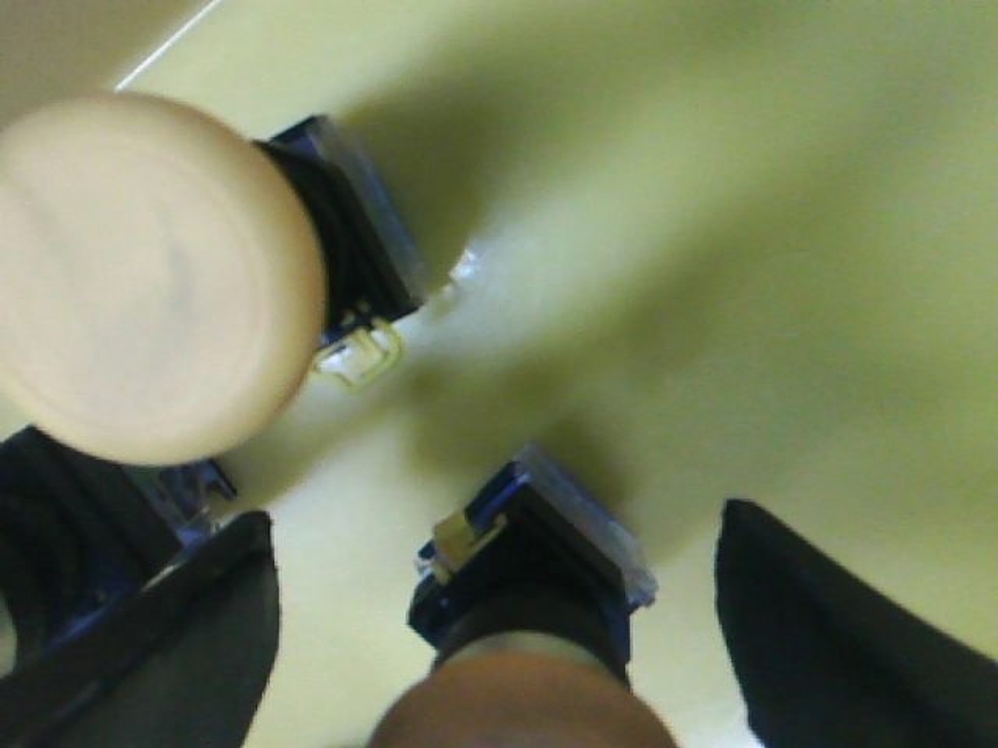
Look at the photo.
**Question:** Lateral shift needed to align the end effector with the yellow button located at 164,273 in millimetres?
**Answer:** left: 35 mm

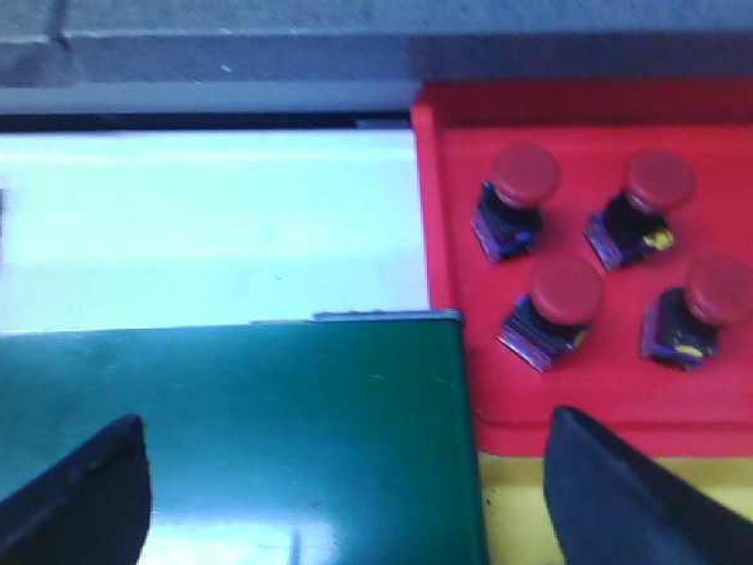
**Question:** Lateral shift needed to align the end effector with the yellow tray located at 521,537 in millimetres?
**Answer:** right: 91 mm

